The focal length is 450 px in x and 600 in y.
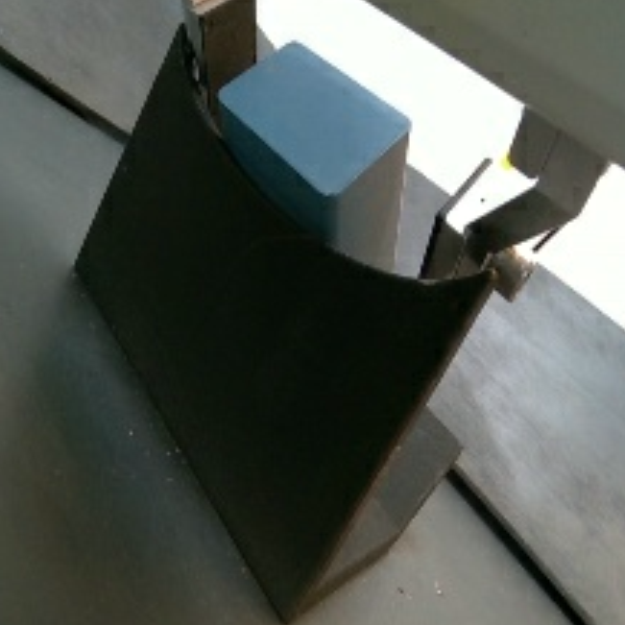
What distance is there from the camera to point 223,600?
9.6cm

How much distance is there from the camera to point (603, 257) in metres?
0.486

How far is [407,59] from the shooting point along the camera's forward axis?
623mm

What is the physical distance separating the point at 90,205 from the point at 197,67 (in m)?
0.084

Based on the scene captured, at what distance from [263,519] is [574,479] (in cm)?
27.3

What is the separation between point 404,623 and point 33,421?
11.2 centimetres

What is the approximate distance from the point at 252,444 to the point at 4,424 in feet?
0.180

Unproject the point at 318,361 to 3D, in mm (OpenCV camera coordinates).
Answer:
(1, 9, 108)

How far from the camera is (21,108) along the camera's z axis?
253 mm

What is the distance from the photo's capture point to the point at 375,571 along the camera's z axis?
150 millimetres

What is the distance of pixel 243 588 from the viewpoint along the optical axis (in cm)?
10.3

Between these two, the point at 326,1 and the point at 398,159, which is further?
the point at 326,1

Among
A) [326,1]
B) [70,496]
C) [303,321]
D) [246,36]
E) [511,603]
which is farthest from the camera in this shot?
[326,1]

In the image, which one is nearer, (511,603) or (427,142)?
(511,603)

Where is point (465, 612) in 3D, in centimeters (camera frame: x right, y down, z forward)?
(5.8, 8.5, 17.4)

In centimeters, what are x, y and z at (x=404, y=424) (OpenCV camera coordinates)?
(2.0, 1.8, 9.9)

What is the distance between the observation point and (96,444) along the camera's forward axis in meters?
0.103

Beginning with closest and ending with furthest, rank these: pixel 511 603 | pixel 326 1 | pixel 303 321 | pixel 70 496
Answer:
pixel 70 496
pixel 303 321
pixel 511 603
pixel 326 1

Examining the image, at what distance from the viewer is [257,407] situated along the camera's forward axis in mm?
115

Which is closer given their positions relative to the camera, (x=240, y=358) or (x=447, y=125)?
(x=240, y=358)

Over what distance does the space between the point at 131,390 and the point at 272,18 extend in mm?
727

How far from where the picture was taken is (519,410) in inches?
13.05

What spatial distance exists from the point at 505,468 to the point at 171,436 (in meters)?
0.251
